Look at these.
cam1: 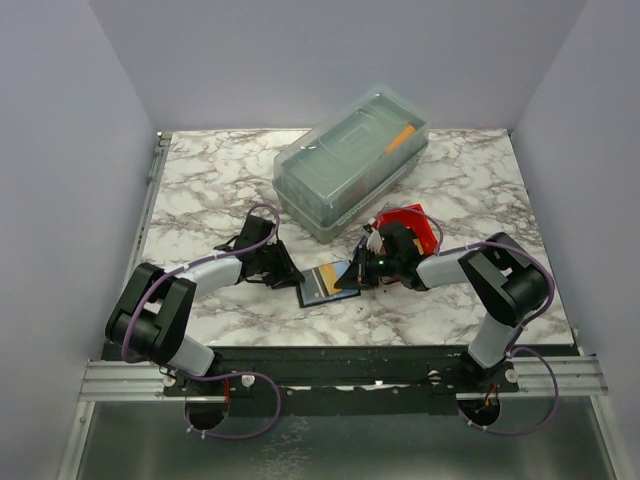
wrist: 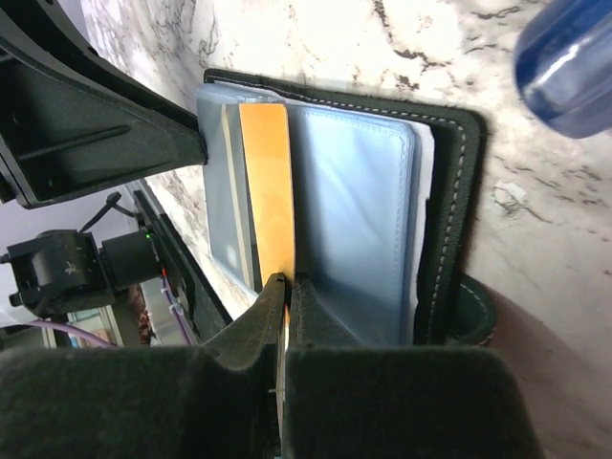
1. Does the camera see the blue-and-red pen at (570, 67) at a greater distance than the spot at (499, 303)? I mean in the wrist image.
No.
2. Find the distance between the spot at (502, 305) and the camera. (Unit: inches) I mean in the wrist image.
3.7in.
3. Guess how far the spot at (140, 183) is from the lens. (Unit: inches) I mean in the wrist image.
19.5in.
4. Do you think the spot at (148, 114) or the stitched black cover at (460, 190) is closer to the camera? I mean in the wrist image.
The stitched black cover at (460, 190).
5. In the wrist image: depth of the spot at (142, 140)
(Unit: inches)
6.9in.
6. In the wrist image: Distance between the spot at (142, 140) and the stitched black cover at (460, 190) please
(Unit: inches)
5.8in.
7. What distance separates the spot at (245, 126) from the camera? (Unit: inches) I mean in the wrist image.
5.5in.
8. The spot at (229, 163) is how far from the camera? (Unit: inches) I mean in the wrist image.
6.5in.
